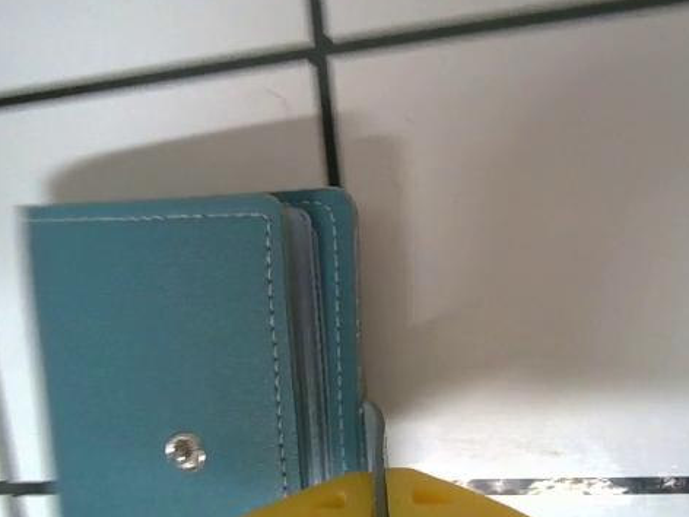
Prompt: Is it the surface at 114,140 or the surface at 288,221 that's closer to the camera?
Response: surface at 288,221

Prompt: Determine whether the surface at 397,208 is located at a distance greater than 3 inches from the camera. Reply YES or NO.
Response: YES.

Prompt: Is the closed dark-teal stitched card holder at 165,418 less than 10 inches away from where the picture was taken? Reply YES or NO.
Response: YES.

